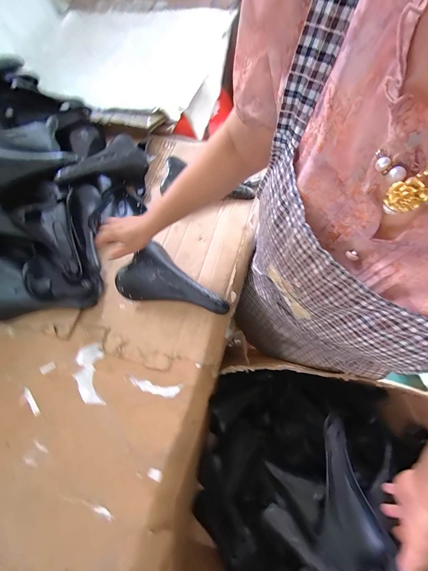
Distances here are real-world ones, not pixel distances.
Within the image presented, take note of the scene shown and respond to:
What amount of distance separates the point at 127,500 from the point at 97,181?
0.747m

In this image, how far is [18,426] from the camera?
1.491 ft

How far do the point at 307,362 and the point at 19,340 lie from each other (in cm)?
68.6

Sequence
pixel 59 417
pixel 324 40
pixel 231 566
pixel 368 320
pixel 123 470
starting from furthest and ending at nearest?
pixel 231 566
pixel 59 417
pixel 123 470
pixel 368 320
pixel 324 40

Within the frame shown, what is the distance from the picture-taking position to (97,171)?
0.620 metres

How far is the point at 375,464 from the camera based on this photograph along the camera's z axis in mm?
731

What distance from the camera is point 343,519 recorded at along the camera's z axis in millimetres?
406

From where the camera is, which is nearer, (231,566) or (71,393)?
(71,393)

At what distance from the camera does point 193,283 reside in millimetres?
521

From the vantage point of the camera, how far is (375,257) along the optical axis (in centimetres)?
18.9

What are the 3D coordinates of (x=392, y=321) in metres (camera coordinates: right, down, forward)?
(0.153, 0.031, 0.194)

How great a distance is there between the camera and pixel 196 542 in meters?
0.827

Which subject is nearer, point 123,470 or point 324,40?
point 324,40

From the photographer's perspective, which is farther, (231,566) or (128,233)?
(231,566)

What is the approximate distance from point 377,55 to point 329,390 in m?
1.005

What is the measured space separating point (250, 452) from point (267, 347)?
424 millimetres

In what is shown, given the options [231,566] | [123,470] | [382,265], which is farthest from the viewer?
[231,566]

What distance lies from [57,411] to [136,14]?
1.562 metres

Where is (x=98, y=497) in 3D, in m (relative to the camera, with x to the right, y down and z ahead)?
(-0.206, 0.379, 0.403)

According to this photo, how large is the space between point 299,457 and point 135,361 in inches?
27.67

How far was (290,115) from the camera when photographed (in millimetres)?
189

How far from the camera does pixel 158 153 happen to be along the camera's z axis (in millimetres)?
766

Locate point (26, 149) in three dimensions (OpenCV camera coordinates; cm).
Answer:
(-48.8, -35.4, 58.6)
